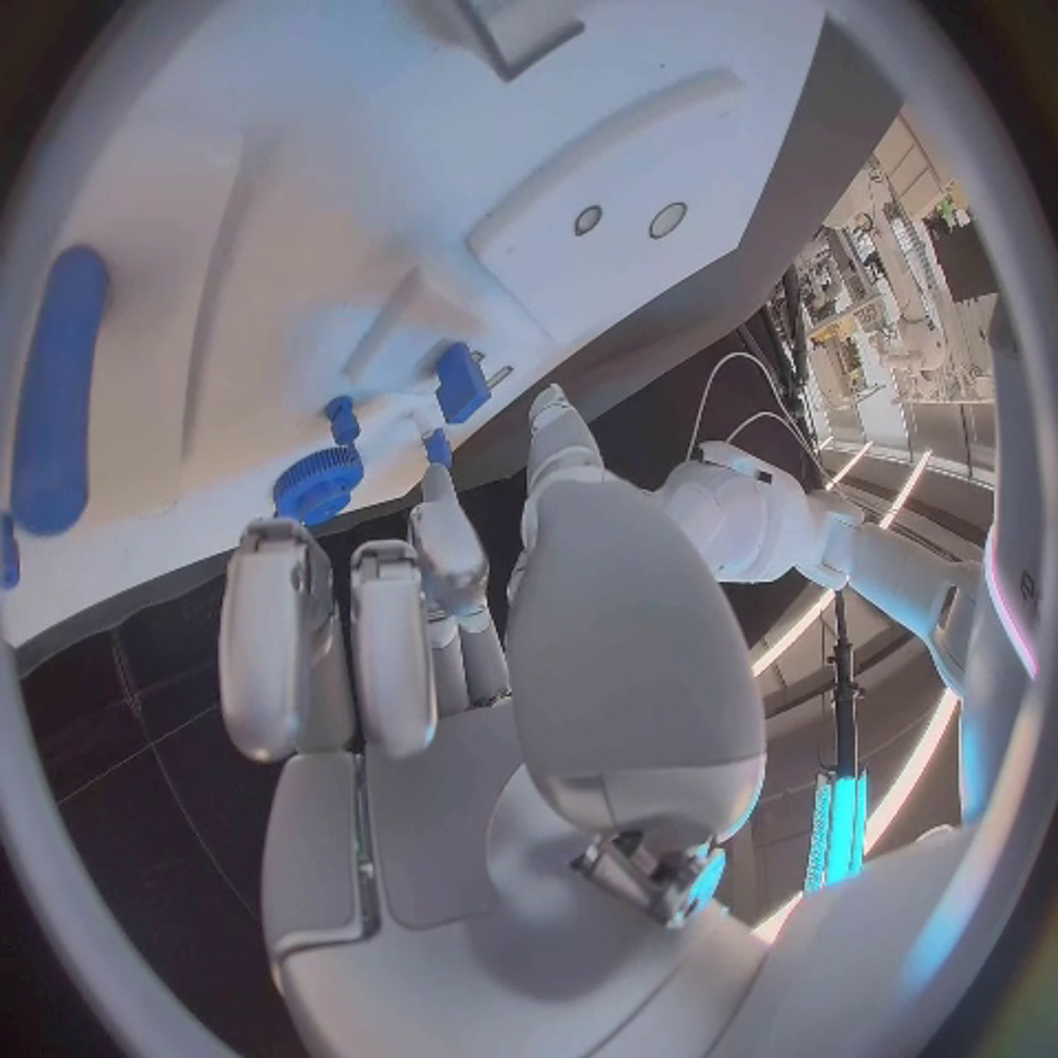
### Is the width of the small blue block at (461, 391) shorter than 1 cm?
no

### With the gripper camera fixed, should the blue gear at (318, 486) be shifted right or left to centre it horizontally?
right

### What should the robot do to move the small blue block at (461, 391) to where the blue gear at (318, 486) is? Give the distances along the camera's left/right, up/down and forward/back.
left 9.4 cm, down 2.9 cm, forward 2.7 cm

